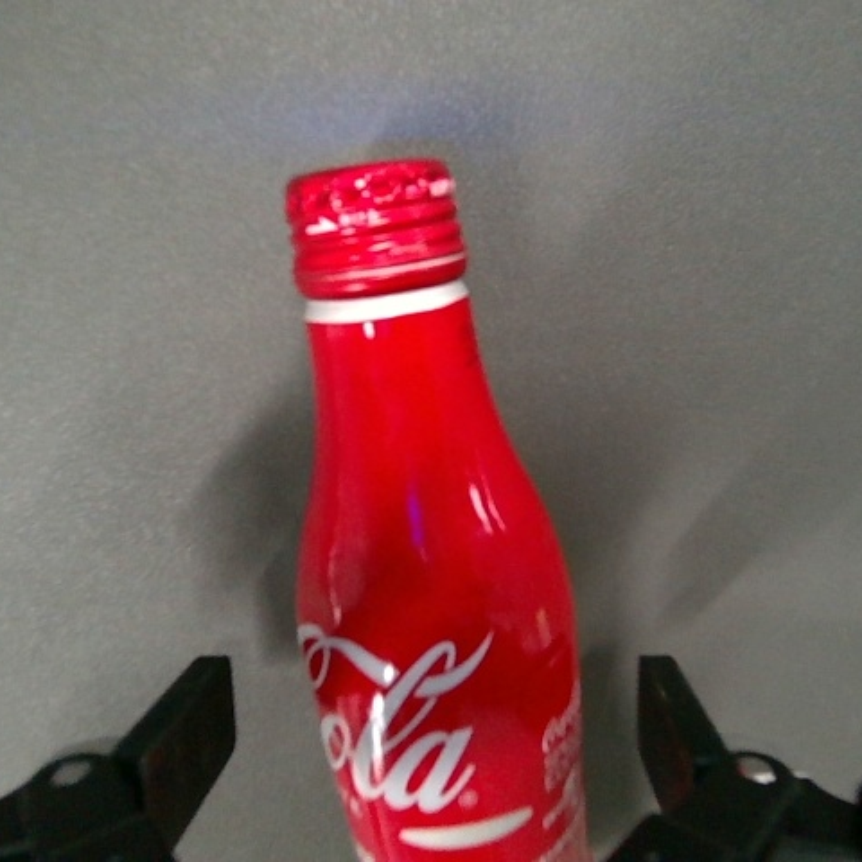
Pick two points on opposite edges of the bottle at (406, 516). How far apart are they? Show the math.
True size ≈ 4.1 cm
Endpoints: (305, 525), (543, 506)
Size in the image = √((543 − 305)² + (525 − 506)²) = 239 px
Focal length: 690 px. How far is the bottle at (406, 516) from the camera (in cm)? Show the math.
Depth = focal length × true size / size in the image = 690 × 4.1 / 239 = 11.8 cm
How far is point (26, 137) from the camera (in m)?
0.122
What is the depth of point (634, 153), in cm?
13.5
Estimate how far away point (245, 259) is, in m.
0.132
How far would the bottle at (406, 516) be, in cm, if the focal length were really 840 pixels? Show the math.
Depth = focal length × true size / size in the image = 840 × 4.1 / 239 = 14.4 cm
